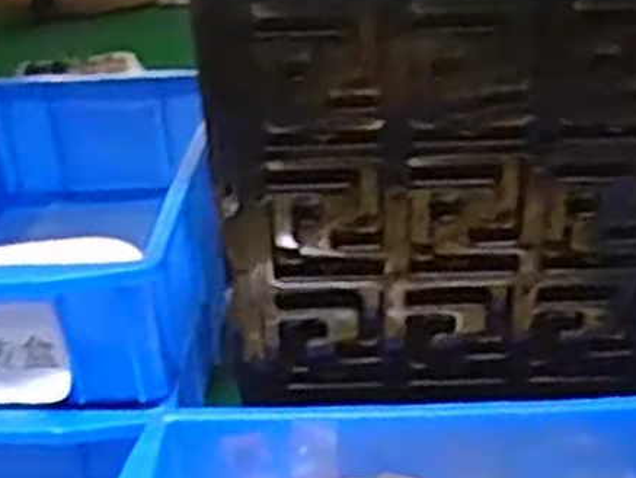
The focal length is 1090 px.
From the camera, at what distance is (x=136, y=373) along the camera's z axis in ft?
1.320

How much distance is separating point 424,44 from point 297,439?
6.10 inches

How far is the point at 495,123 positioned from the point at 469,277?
6.5 cm

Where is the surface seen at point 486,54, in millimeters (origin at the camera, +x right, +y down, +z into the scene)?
(50, -54, 318)

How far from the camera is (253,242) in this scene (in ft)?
1.199

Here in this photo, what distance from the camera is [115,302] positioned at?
0.384 metres

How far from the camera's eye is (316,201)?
35.4 centimetres

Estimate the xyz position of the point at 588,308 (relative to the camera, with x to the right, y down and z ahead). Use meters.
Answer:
(0.096, 0.025, 0.382)

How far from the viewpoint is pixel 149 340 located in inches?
15.58

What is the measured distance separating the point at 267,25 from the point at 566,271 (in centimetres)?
13.8

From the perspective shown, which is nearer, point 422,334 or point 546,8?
point 546,8

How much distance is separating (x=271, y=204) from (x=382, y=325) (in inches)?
2.66

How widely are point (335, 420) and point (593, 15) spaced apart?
171 mm

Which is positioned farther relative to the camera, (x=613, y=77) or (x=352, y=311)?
(x=352, y=311)

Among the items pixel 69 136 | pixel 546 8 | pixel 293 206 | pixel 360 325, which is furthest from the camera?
pixel 69 136

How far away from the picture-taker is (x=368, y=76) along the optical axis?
32.4 centimetres

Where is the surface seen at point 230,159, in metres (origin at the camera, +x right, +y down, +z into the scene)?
(-0.027, -0.025, 0.341)

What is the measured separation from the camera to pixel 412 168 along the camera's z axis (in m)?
0.343

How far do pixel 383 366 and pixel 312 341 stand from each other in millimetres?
30

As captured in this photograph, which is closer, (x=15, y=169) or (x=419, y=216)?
(x=419, y=216)

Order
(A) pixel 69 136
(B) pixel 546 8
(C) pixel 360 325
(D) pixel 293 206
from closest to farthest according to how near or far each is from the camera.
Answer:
(B) pixel 546 8, (D) pixel 293 206, (C) pixel 360 325, (A) pixel 69 136

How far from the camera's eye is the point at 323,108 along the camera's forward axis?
33.1cm

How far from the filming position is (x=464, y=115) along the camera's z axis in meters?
0.332
